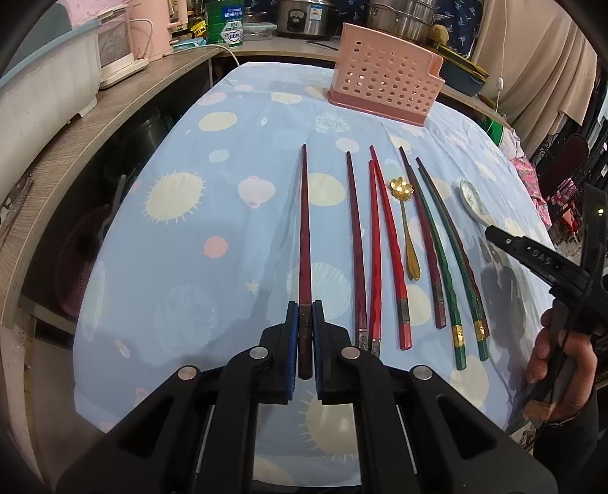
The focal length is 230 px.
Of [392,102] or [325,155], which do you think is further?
[392,102]

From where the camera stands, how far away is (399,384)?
6.0 centimetres

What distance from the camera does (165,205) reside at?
0.190m

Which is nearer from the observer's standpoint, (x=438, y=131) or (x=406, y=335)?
(x=406, y=335)

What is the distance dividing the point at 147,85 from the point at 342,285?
451 millimetres

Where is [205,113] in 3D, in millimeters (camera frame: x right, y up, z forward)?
(-142, 191, 275)

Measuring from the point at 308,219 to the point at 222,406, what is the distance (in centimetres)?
16.5

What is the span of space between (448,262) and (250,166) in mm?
221

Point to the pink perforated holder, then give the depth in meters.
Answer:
[384, 87], 0.294 meters

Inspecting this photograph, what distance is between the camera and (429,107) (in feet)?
1.052

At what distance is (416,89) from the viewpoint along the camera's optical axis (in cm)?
28.9

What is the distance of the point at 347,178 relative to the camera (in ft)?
0.770

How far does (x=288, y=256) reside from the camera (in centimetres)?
17.9

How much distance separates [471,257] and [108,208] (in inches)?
27.45

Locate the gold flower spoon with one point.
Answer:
[405,224]

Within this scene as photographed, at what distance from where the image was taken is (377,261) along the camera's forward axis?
0.185 m

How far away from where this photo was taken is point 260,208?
20.0 cm

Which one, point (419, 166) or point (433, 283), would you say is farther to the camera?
point (419, 166)

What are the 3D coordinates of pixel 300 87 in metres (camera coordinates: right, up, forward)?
(-0.008, 0.283, 0.348)
